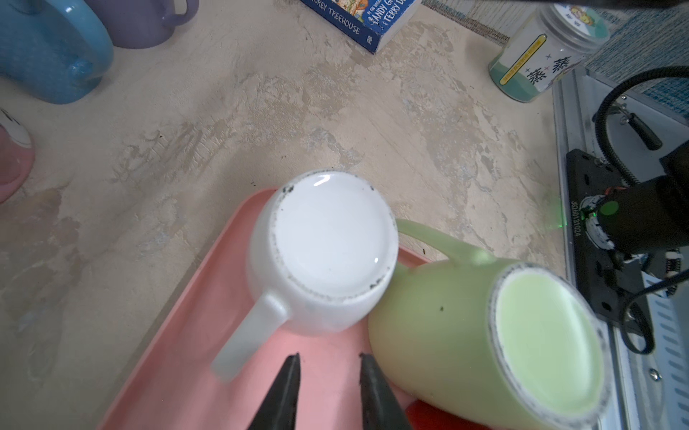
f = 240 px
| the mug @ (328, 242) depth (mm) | 93 |
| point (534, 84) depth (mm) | 315 |
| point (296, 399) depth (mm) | 79 |
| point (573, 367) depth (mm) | 95 |
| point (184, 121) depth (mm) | 216 |
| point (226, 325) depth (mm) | 164 |
